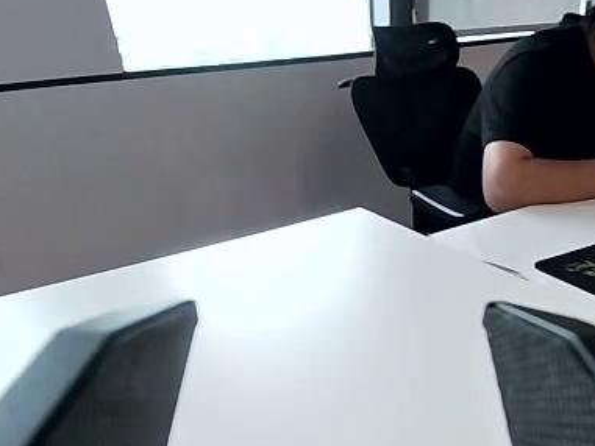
Between pixel column 409, row 387 and pixel column 514, row 83, the lens is nearest to pixel column 409, row 387.
Between pixel column 516, row 134 and pixel column 74, row 353, the lens is nearest to pixel column 74, row 353.
Between pixel column 525, row 412 and pixel column 497, row 194, the lens is nearest to pixel column 525, row 412.
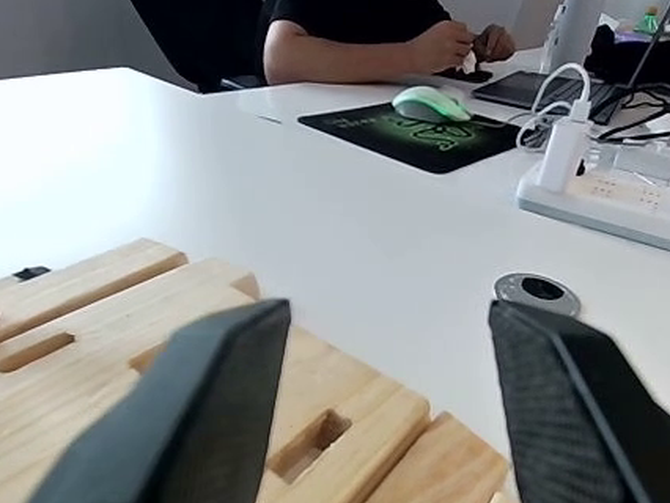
Between pixel column 41, row 293 and pixel column 428, row 428, the lens is nearest to pixel column 428, row 428.
Between pixel column 315, row 99 and pixel column 288, row 165, the lens is nearest to pixel column 288, row 165.
Between pixel column 360, row 304 and pixel column 625, row 167, the lens is nearest to pixel column 360, row 304.
